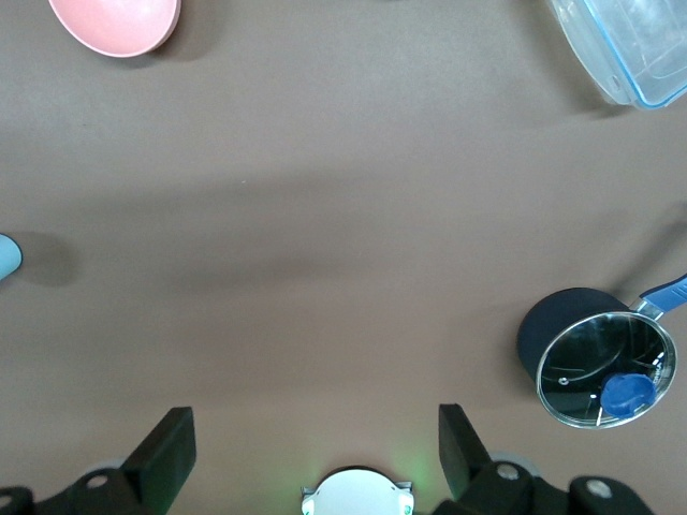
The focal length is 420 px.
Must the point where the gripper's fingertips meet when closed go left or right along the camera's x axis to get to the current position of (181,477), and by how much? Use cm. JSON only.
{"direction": "left", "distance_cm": 4.3}

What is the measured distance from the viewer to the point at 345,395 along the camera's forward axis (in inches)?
24.66

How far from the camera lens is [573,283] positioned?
1.842 ft

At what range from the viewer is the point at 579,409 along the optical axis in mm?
547

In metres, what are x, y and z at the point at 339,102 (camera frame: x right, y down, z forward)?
(-0.008, -0.187, 0.494)

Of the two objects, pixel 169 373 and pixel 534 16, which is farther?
pixel 169 373

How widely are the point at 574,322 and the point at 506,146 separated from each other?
0.229 meters

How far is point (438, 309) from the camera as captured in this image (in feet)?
1.898

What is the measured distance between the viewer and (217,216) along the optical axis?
54.4 cm

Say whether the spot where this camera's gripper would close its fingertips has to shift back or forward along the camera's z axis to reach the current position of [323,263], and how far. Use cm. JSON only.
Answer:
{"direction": "forward", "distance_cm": 39.7}

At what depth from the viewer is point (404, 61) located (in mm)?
478

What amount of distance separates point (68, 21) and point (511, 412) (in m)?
0.760

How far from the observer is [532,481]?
101 millimetres

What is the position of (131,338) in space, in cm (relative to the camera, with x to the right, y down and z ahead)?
(-31.5, 11.6, 60.6)

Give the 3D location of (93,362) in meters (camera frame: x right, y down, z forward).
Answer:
(-0.380, 0.155, 0.620)

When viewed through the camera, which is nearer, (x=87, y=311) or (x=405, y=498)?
(x=87, y=311)

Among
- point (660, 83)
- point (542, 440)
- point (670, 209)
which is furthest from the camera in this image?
point (542, 440)

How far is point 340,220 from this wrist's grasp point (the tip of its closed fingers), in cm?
39.3

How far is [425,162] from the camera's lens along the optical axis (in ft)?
1.688

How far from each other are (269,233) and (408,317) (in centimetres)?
22.3

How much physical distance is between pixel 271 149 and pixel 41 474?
0.680 metres

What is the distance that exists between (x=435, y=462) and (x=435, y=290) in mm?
301

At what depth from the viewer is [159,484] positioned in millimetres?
121

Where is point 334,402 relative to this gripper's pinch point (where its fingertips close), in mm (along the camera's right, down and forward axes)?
(-7, 159, 467)

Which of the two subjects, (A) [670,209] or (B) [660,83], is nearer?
(B) [660,83]

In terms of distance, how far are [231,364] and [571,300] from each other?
48.1 cm

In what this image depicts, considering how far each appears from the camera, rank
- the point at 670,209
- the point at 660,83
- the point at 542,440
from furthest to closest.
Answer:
the point at 542,440 > the point at 670,209 > the point at 660,83
